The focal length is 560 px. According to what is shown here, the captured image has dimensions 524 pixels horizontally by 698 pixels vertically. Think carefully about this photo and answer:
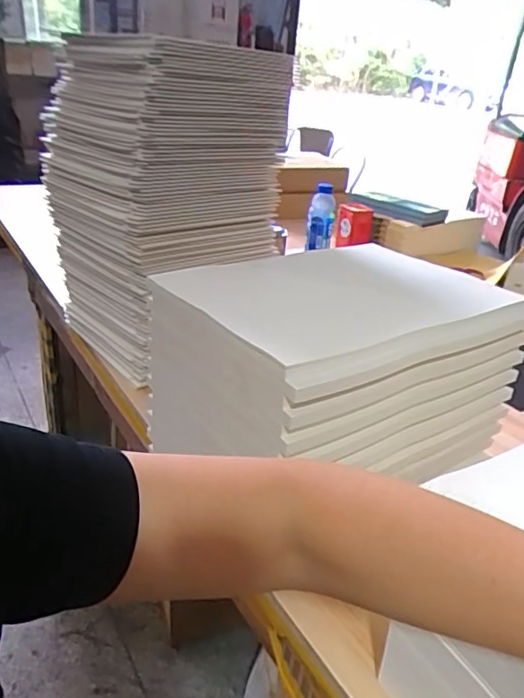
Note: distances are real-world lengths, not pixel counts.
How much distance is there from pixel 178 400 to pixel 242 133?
1.391 feet

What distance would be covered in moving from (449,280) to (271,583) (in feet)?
1.61

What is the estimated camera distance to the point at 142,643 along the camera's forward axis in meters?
1.35

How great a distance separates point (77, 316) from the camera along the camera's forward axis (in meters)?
1.02

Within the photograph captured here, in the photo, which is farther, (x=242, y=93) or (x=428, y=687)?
(x=242, y=93)

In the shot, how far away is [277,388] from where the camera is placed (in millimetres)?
474

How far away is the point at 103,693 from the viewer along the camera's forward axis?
4.077ft

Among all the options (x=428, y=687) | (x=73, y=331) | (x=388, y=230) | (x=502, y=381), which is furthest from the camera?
(x=388, y=230)

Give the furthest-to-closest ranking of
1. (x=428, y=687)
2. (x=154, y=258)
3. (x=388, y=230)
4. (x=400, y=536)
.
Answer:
1. (x=388, y=230)
2. (x=154, y=258)
3. (x=428, y=687)
4. (x=400, y=536)

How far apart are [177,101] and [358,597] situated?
64.1 centimetres

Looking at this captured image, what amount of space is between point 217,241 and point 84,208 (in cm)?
21.1

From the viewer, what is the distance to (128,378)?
0.90 meters

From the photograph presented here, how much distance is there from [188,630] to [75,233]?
3.309 ft

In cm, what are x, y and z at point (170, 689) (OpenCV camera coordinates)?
(-20.5, 76.7, 125.9)

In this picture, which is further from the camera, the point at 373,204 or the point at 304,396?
the point at 373,204

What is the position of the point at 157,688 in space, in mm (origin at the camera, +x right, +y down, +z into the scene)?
(-235, 763, 1257)

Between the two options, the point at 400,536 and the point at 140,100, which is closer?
the point at 400,536

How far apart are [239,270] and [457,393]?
0.967 ft

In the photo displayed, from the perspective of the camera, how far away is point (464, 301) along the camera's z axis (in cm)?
64.5

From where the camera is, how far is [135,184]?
0.76 meters

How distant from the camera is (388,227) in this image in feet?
4.85

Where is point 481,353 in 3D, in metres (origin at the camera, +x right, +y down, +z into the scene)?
(0.245, 0.005, 0.625)

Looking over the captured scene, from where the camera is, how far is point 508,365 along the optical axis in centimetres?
67.5
